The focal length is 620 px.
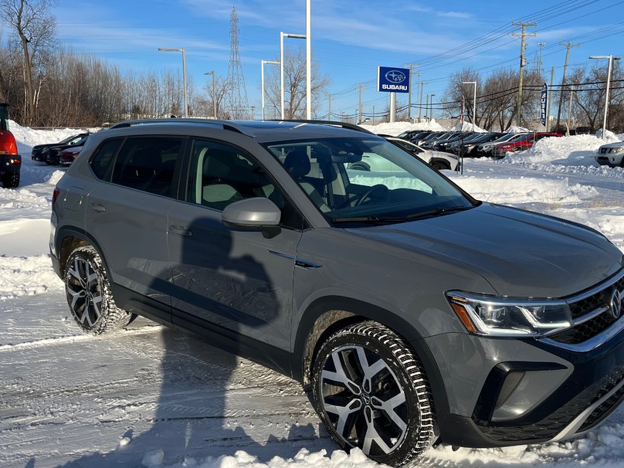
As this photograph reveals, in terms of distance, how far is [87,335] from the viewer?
5.43 meters

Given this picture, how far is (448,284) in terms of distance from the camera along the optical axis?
9.59ft

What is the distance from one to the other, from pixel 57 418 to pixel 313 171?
2.22m

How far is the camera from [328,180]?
4.02 meters

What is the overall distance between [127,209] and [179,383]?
1.38 metres

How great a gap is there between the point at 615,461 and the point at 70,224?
4.50m

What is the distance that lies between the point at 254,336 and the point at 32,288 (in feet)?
13.1

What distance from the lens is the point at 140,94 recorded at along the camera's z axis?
70.7m

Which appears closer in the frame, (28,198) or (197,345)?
(197,345)

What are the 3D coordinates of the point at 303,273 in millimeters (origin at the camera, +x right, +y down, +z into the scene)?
(-49, 219, 3488)

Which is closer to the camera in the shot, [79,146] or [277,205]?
[277,205]

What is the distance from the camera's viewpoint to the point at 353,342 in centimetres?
322

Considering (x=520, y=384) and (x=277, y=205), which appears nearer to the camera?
(x=520, y=384)

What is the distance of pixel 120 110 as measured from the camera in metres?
69.6

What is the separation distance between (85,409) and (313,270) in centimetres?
183

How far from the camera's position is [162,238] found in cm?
444

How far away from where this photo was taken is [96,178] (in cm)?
536

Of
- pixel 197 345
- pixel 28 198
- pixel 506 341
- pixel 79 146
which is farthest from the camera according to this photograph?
pixel 79 146

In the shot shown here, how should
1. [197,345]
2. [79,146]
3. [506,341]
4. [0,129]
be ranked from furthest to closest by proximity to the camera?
1. [79,146]
2. [0,129]
3. [197,345]
4. [506,341]

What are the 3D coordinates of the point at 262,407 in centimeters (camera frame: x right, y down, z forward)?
(-32, 113, 404)

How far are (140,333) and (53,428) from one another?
5.73 ft

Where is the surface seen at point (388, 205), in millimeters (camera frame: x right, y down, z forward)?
(489, -186, 3973)

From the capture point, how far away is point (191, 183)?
4380 mm
